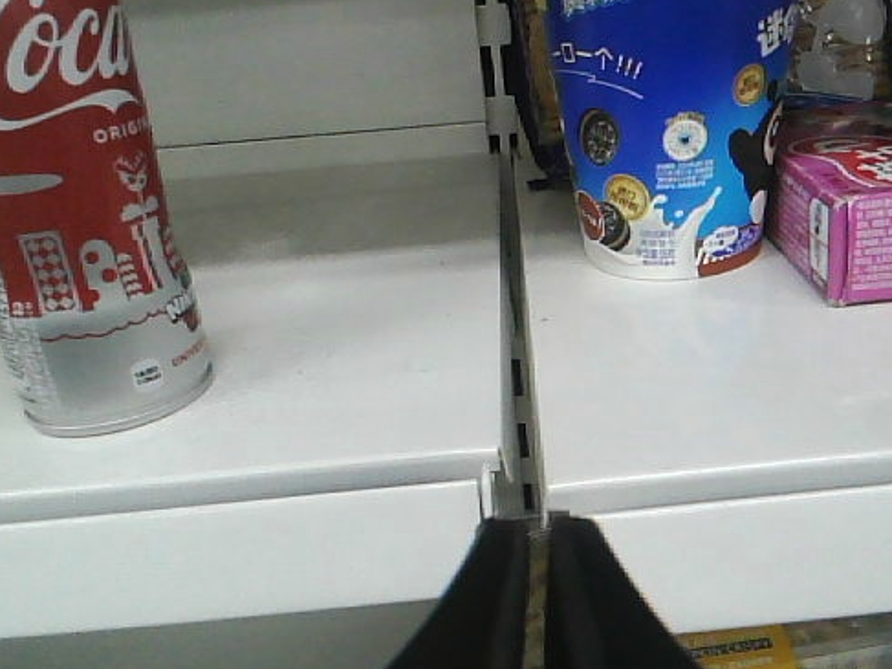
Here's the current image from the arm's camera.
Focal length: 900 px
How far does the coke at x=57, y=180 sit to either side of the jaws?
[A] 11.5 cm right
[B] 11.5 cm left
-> [B]
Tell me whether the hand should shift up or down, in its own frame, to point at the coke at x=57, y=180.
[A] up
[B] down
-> [A]
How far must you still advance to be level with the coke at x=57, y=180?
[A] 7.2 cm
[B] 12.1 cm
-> [B]
